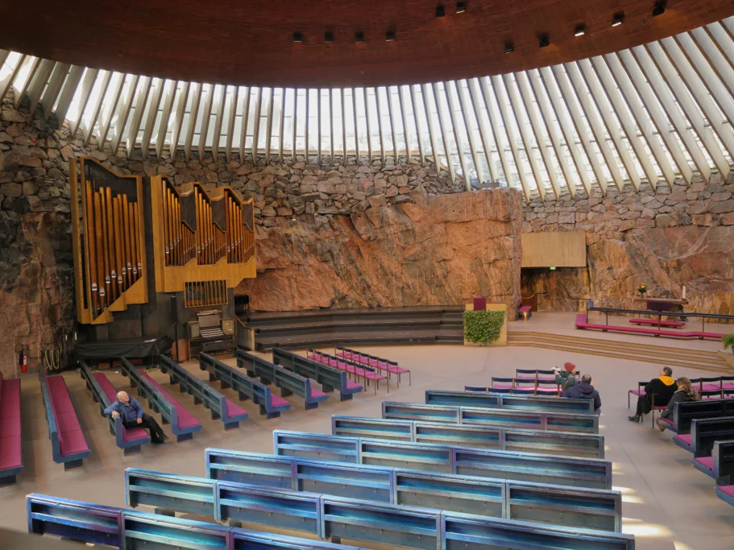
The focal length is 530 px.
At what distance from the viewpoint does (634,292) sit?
53.4 ft

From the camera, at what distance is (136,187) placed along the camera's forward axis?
35.4 feet

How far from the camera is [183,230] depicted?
36.8ft

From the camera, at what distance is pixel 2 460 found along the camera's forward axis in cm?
527

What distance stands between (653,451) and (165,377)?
801 centimetres

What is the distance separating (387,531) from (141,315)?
9.14 m

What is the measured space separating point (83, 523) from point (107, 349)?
24.7 feet

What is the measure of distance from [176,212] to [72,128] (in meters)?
3.58

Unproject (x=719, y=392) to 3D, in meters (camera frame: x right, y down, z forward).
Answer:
(4.47, 1.49, 6.78)

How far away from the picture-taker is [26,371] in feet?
34.0

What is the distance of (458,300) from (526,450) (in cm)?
1081

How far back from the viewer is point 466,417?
5745mm

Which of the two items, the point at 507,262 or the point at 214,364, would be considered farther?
the point at 507,262

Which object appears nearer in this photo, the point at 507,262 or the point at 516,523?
the point at 516,523

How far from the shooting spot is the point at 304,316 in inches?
538

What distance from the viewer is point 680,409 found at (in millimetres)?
5492

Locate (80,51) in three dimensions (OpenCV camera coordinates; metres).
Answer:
(-4.77, -3.71, 8.87)

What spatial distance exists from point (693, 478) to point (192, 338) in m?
9.44

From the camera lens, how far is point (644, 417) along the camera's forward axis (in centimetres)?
707

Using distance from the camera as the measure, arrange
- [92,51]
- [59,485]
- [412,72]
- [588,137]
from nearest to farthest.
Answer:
[59,485]
[92,51]
[412,72]
[588,137]

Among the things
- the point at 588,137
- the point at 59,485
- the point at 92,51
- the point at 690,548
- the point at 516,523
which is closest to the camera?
the point at 516,523

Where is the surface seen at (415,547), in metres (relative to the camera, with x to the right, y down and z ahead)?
(0.30, 1.71, 3.35)

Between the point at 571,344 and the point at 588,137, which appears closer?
the point at 571,344
